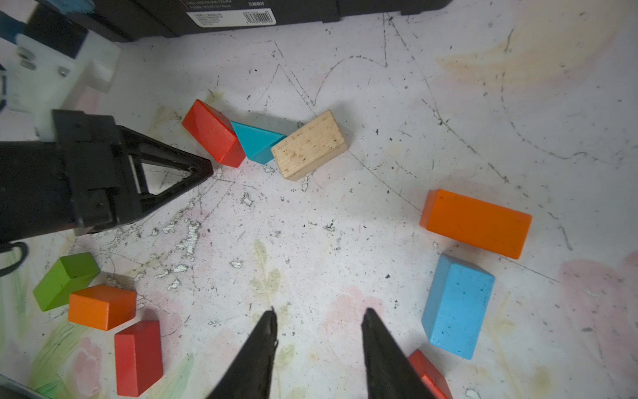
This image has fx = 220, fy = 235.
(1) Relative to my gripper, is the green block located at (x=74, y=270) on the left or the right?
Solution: Pretty sure it's left.
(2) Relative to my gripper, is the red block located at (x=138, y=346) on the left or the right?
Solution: Pretty sure it's left.
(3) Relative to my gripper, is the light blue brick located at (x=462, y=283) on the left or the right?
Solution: Pretty sure it's right.
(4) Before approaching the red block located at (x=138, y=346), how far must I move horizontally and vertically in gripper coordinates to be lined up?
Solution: The alignment correction needed for the red block located at (x=138, y=346) in the gripper frame is 18.4 centimetres left and 14.4 centimetres down.
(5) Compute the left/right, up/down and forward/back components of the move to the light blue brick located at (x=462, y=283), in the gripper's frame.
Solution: It's 10.2 centimetres right, 3.4 centimetres down and 5.4 centimetres forward.
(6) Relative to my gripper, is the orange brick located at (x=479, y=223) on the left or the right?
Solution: Pretty sure it's right.
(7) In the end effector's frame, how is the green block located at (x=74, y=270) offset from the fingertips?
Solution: The TCP reaches the green block located at (x=74, y=270) after a tool-frame translation of 28.1 centimetres left, 9.9 centimetres down and 13.0 centimetres forward.
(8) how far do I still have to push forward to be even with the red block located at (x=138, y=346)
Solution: The red block located at (x=138, y=346): 7.7 centimetres.
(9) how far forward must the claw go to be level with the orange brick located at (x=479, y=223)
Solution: 6.9 centimetres from the fingertips.
